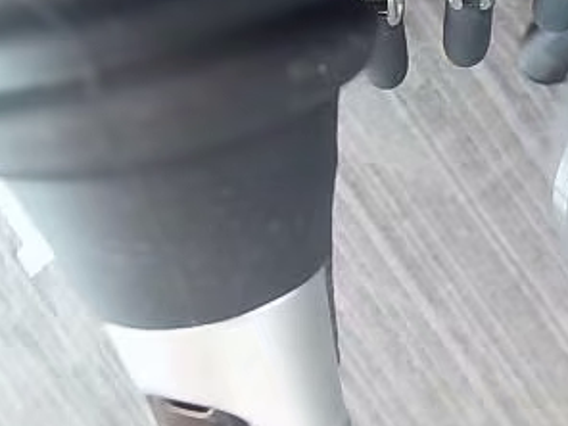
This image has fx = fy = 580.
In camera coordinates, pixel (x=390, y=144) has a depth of 0.623 m.
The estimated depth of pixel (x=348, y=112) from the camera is 0.649 m.
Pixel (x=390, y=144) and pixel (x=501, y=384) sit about 0.282 m from each other.
